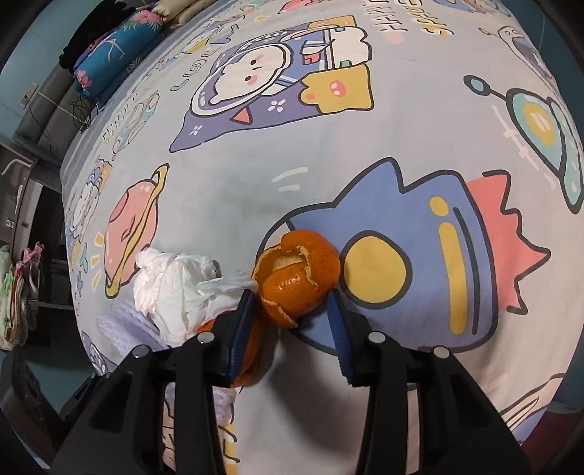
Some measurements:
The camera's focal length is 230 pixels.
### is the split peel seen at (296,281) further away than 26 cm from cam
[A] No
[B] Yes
[A]

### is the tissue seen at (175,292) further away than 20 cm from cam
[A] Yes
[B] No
[B]

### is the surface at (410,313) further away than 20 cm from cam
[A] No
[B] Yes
[A]

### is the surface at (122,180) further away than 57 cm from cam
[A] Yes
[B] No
[B]

